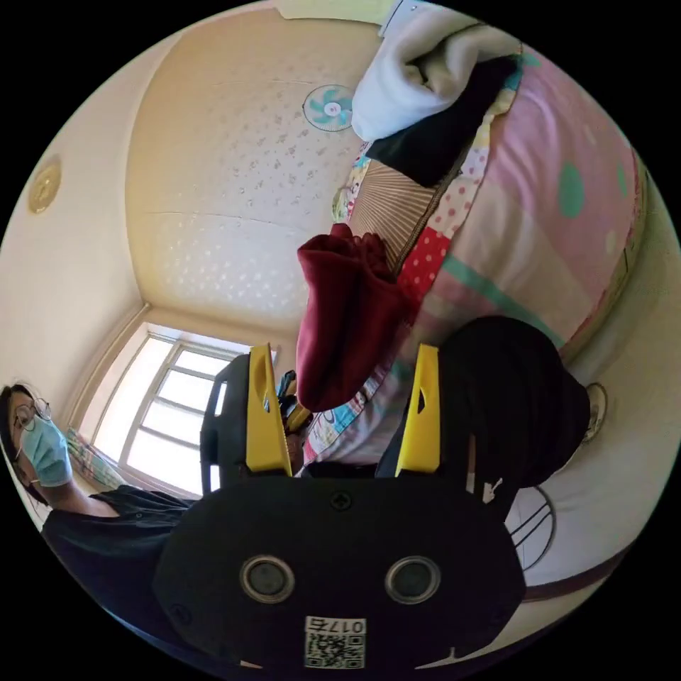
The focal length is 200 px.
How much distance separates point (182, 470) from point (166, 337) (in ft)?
8.498

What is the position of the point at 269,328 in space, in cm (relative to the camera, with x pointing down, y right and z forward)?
(-37.6, -125.8, 346.0)

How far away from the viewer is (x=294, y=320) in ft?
10.951

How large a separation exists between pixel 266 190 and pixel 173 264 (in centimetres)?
200.2

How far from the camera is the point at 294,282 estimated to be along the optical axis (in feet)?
9.220

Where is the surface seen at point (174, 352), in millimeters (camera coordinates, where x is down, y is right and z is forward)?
(77, -3072, 2937)

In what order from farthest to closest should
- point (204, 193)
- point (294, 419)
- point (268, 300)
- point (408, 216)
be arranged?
point (268, 300), point (204, 193), point (294, 419), point (408, 216)

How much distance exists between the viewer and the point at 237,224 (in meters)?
2.122

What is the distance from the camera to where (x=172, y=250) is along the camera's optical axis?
2227 mm

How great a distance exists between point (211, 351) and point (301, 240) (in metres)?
2.548

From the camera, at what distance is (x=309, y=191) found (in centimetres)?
190.9

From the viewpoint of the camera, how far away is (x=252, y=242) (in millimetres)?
2328

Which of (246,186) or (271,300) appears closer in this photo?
(246,186)

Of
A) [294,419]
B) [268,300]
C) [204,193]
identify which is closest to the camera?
[294,419]

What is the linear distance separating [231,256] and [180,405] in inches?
94.41

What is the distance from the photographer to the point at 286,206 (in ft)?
6.621

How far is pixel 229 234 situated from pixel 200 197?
2.293 ft

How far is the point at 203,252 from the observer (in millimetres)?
2339

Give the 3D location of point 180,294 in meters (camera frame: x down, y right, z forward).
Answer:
(-0.982, -2.853, 2.813)

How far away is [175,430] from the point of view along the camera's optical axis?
2176 mm

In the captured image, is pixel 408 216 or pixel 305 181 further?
pixel 305 181

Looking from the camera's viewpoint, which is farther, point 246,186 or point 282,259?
point 282,259

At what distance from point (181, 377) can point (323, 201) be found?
3.469 meters
